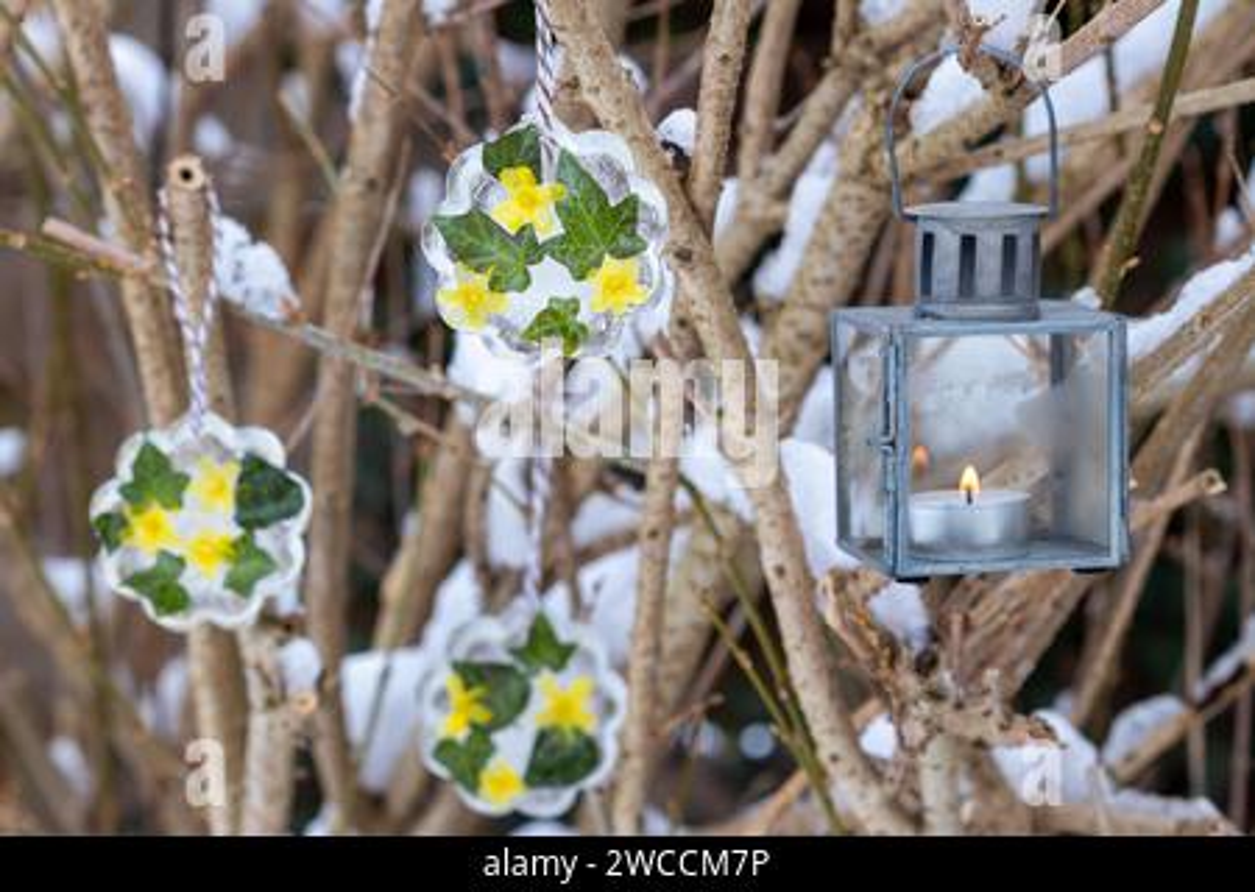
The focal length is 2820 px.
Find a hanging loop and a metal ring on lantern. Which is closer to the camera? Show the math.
Hanging loop: at (185, 305), depth ≈ 100.8 cm
Metal ring on lantern: at (997, 57), depth ≈ 88.1 cm
Comparison: 88.1 < 100.8
Closer to the camera: metal ring on lantern
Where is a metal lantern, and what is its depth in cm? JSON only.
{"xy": [977, 405], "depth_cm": 97.8}
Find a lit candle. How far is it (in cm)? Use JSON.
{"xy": [971, 519], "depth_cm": 89.8}
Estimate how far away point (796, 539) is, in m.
0.982
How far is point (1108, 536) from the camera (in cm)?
89.9
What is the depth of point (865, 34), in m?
1.037
